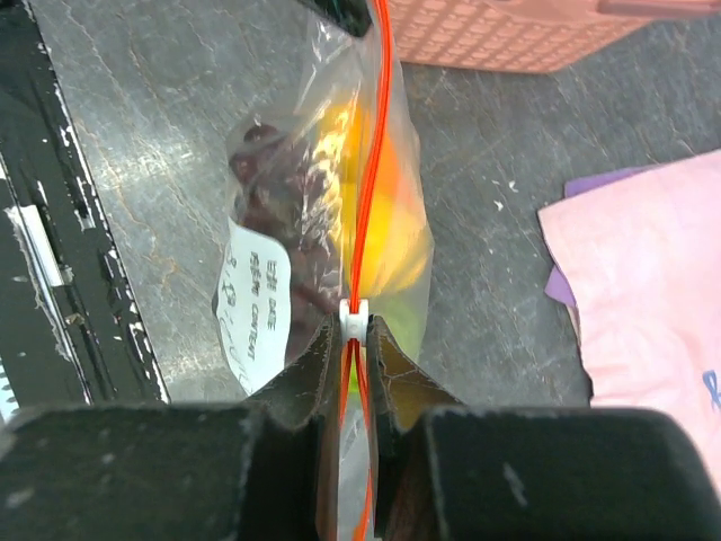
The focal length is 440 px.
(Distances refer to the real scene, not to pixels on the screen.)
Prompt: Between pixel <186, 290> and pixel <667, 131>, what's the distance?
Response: I get 51.6 centimetres.

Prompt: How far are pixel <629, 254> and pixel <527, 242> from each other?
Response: Close to 11.0 centimetres.

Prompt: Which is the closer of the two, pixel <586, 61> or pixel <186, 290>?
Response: That's pixel <186, 290>.

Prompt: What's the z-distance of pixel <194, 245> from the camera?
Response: I'd say 38.6 centimetres.

